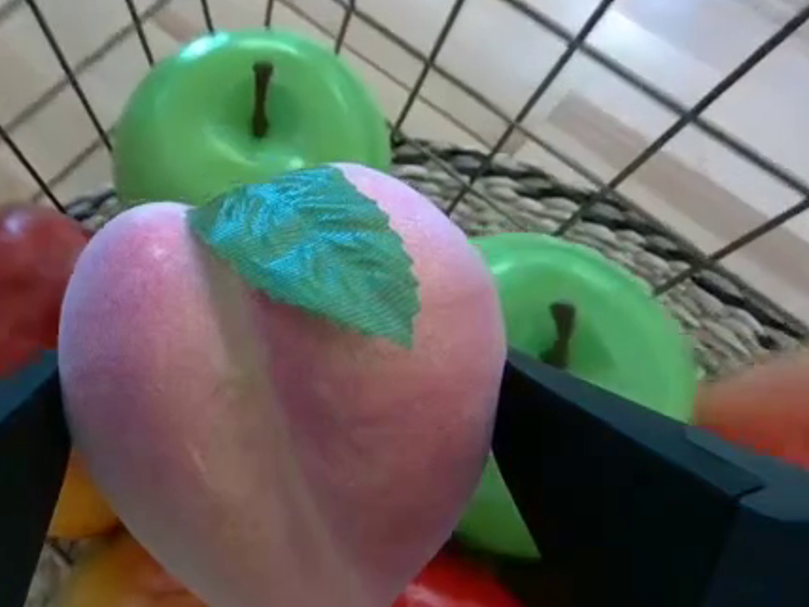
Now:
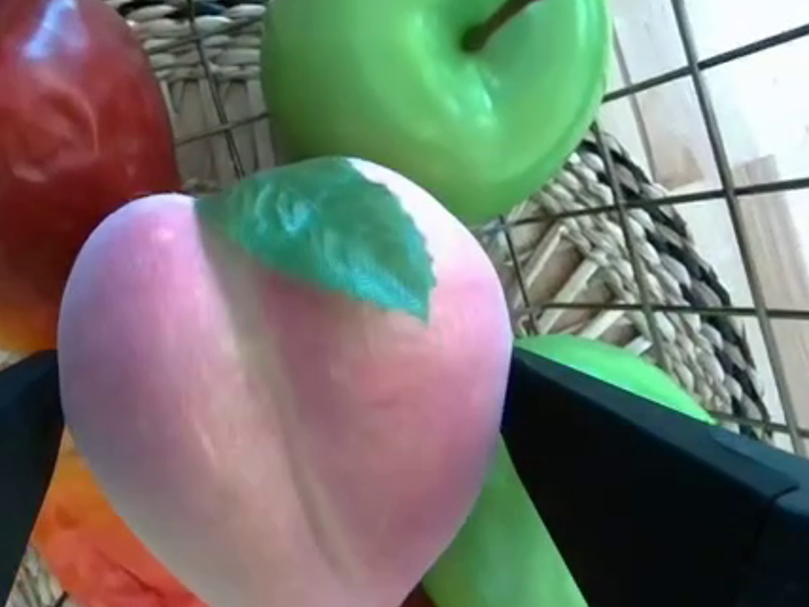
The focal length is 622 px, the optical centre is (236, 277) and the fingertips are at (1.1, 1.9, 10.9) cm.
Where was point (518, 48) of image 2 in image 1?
[297, 118]
